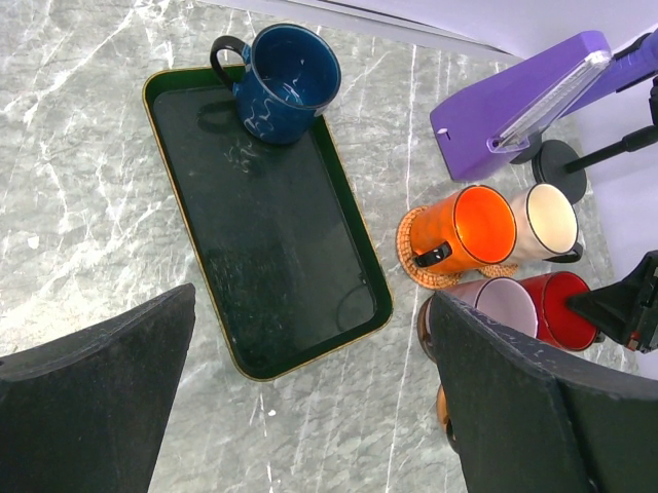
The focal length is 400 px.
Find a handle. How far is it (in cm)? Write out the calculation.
Location: (428, 259)
Opposite edges: (415, 264), (451, 247)
Size in the image = sqrt((451 - 415)^2 + (264 - 247)^2) = 40 px
Actual size: about 4.0 cm
Depth = focal length * actual size / size in the image = 400 * 4.0 / 40 = 40.0 cm
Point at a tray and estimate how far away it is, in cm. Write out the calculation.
Location: (286, 256)
Opposite edges: (190, 234), (347, 179)
Size in the image = sqrt((347 - 190)^2 + (234 - 179)^2) = 166 px
Actual size: about 17.8 cm
Depth = focal length * actual size / size in the image = 400 * 17.8 / 166 = 42.9 cm
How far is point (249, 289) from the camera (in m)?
0.399
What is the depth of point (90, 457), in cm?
8.5
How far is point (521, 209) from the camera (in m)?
0.456
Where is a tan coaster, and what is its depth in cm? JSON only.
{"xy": [428, 279], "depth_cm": 48.5}
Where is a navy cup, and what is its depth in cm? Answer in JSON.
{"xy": [289, 84], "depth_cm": 43.9}
